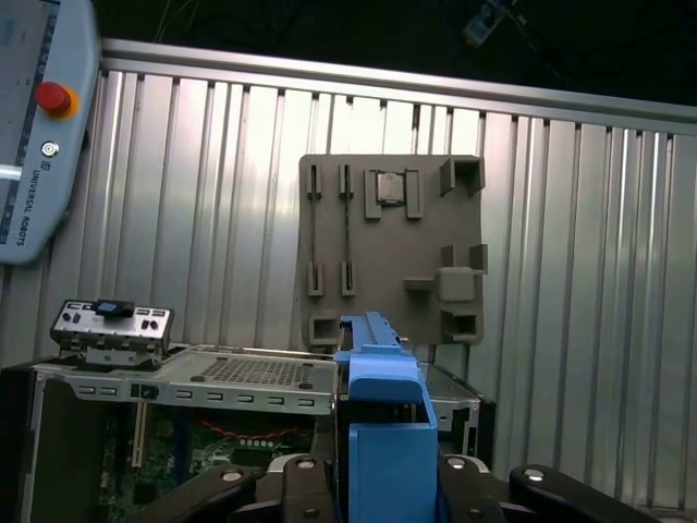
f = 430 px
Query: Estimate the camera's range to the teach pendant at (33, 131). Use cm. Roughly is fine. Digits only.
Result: 44
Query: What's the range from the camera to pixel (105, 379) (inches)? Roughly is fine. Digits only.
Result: 12
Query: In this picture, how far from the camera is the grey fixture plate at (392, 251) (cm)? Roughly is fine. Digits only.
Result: 49
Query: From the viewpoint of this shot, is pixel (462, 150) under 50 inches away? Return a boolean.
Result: True
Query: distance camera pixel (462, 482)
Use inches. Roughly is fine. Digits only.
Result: 4
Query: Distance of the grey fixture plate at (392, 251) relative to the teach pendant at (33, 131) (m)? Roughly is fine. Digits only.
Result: 0.40
